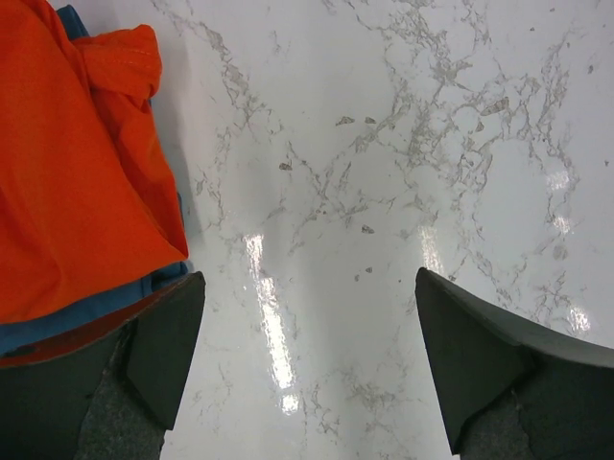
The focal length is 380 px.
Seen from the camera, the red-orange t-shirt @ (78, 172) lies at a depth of 23.8cm.
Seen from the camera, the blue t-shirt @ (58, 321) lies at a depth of 28.2cm.
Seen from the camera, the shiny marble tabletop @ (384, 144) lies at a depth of 31.1cm.
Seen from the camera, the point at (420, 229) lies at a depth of 31.5cm.
